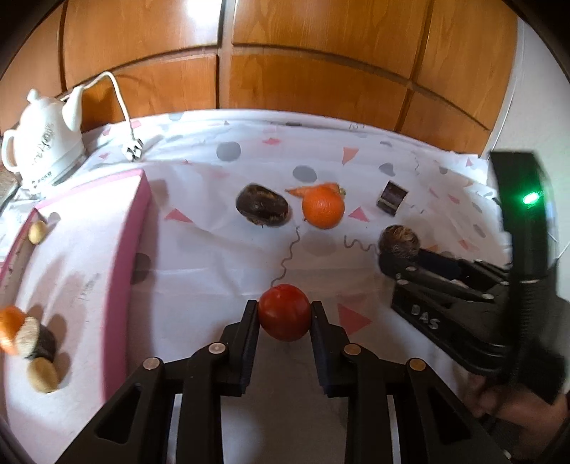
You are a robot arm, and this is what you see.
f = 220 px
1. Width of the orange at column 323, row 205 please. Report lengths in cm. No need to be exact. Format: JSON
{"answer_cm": 4}
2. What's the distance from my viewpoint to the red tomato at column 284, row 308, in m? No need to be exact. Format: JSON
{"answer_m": 0.11}
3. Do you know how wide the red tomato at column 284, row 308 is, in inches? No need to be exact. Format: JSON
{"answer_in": 1}
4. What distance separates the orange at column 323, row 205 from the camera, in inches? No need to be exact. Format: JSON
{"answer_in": 7}
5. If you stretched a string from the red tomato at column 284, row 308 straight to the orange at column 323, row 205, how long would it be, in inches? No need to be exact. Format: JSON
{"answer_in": 4}
